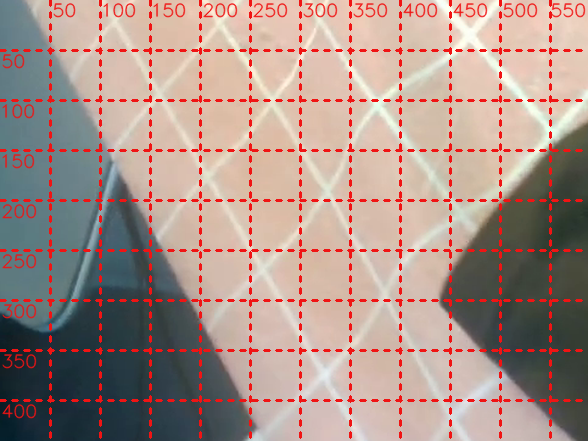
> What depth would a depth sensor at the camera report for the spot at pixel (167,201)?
~44.3 cm.
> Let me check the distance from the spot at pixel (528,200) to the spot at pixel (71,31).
~27.7 cm.
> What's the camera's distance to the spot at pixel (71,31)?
~50.3 cm.
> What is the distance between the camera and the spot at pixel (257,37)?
~42.4 cm.
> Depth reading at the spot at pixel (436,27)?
~36.6 cm.
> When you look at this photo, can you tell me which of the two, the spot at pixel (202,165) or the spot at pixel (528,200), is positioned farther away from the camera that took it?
The spot at pixel (202,165).
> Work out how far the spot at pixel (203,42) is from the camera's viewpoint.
~44.4 cm.
